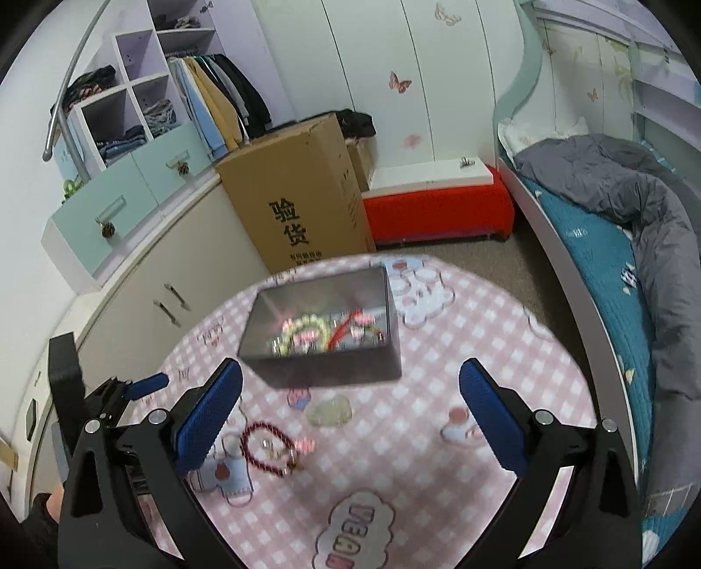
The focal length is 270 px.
Which is nearer in depth, the spot at (313, 142) or the spot at (380, 246)?
1. the spot at (313, 142) 2. the spot at (380, 246)
Answer: 1.
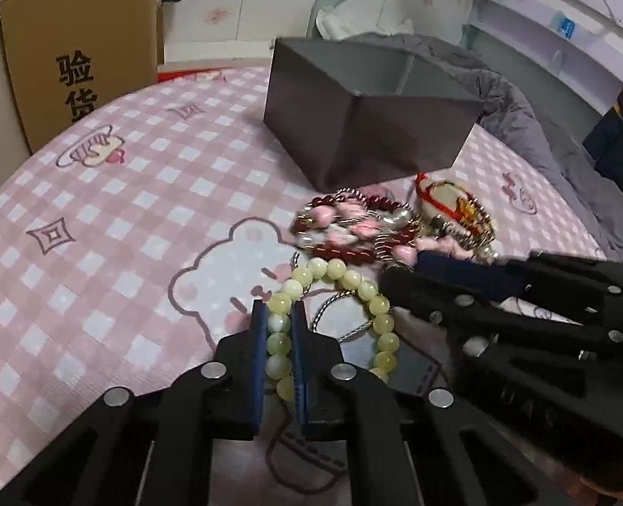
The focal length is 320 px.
Which is nearer in depth, the spot at (130, 287) or the spot at (389, 396)?
1. the spot at (389, 396) 2. the spot at (130, 287)
Answer: 1.
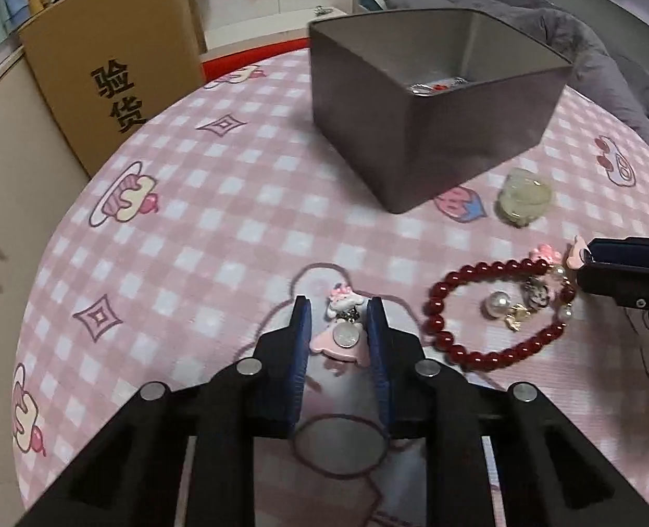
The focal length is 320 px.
Which is nearer in depth, the spot at (273, 280) or the spot at (613, 178)?
1. the spot at (613, 178) 2. the spot at (273, 280)
Answer: 2.
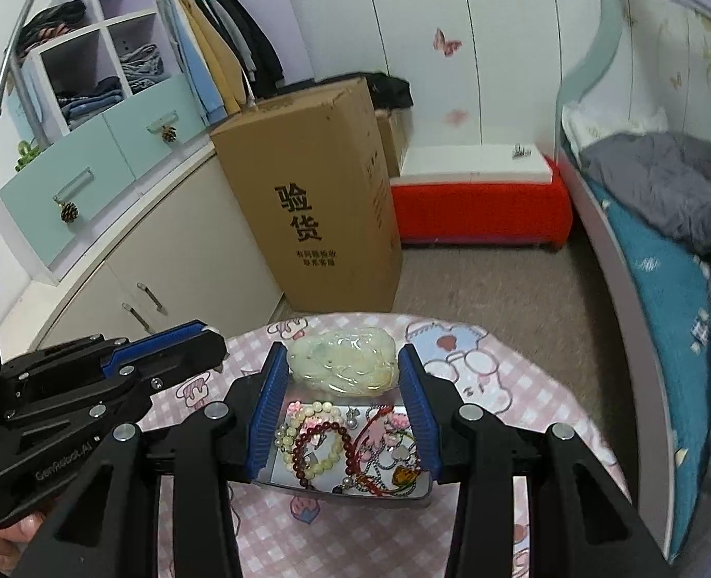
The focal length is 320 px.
Which is nearer in depth, the spot at (466, 451) or the spot at (565, 337)?
1. the spot at (565, 337) 2. the spot at (466, 451)
Answer: 2.
